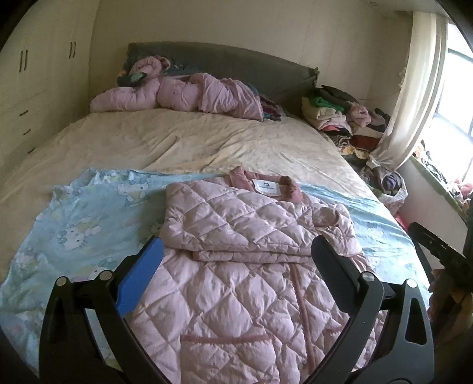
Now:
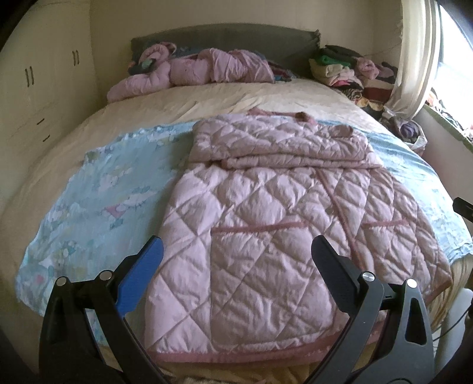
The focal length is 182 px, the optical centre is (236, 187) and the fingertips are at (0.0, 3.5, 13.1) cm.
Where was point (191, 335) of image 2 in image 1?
out of view
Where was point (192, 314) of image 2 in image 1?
out of view
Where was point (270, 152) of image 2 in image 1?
[246, 250]
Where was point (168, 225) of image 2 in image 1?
[139, 326]
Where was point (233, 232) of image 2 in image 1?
[201, 343]
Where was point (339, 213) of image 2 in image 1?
[304, 320]
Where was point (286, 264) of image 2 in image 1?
[247, 373]
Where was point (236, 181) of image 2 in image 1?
[207, 284]
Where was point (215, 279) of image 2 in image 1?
[185, 378]
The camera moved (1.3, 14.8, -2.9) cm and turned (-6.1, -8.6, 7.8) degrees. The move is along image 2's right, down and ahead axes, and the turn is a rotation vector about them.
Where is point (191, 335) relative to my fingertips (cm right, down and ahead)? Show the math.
In image 1: out of view, so can't triangulate
Estimated depth ≈ 14.5 cm
Right of the camera ≈ -4.8 cm
Down from the camera ≈ 16.2 cm
Offset = (right, down, depth) − fingertips = (-4.8, 16.2, 14.5) − (0.0, 3.5, 13.1) = (-4.8, 12.7, 1.4) cm
Between the fingers? no
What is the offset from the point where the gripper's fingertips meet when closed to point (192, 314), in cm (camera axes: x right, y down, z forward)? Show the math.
In image 1: out of view, so can't triangulate
Estimated depth ≈ 16.4 cm
Right of the camera ≈ -4.9 cm
Down from the camera ≈ 14.2 cm
Offset = (right, down, depth) − fingertips = (-4.9, 14.2, 16.4) − (0.0, 3.5, 13.1) = (-4.9, 10.7, 3.3) cm
Between the fingers? no
